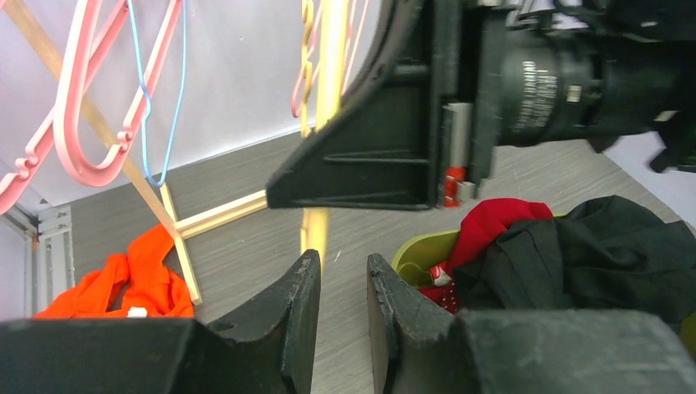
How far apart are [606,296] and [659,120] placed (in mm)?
344

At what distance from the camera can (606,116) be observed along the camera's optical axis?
0.166m

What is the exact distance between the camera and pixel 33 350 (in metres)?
0.031

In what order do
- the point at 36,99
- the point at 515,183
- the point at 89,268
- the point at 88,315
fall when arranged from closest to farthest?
the point at 88,315 < the point at 36,99 < the point at 89,268 < the point at 515,183

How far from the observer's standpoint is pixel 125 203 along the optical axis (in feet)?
2.279

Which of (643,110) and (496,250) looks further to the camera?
(496,250)

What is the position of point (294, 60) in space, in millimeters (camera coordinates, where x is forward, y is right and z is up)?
(711, -107, 280)

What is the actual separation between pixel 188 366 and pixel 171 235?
65.3 cm

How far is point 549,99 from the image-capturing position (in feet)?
0.514

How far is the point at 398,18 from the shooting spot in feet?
0.479

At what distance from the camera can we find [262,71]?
69.5 centimetres

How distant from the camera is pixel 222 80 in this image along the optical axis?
67.3 cm

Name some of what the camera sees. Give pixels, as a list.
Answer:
- yellow hanger (314, 229)

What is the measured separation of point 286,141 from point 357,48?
0.256 metres

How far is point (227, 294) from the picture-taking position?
595 millimetres

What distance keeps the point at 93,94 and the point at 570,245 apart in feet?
2.454

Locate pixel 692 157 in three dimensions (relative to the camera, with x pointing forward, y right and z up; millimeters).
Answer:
(169, 166, 20)

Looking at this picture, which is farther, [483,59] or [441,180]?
[441,180]
